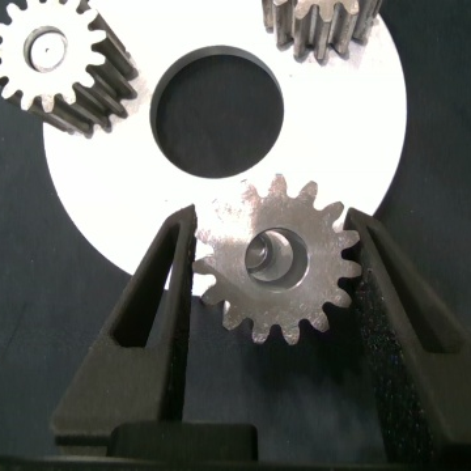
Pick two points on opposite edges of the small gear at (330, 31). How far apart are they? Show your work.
Actual size ≈ 3.2 cm
Edge pixels: (275, 31), (369, 31)
Size in pixels = 369 - 275 = 94 px
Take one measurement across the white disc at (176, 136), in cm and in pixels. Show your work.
Actual size ≈ 13.5 cm
Edge pixels: (45, 136), (403, 136)
Size in pixels = 403 - 45 = 358 px
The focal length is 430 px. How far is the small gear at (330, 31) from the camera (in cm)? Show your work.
Distance = focal length * actual size / size in pixels = 430 * 3.2 / 94 = 14.6 cm
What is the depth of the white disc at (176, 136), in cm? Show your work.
Distance = focal length * actual size / size in pixels = 430 * 13.5 / 358 = 16.2 cm
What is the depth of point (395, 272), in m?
0.095
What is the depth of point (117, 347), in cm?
7.5
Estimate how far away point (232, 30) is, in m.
0.159
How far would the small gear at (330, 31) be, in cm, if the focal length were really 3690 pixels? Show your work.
Distance = focal length * actual size / size in pixels = 3690 * 3.2 / 94 = 125.6 cm
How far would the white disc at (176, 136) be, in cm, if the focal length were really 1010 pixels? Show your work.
Distance = focal length * actual size / size in pixels = 1010 * 13.5 / 358 = 38.1 cm
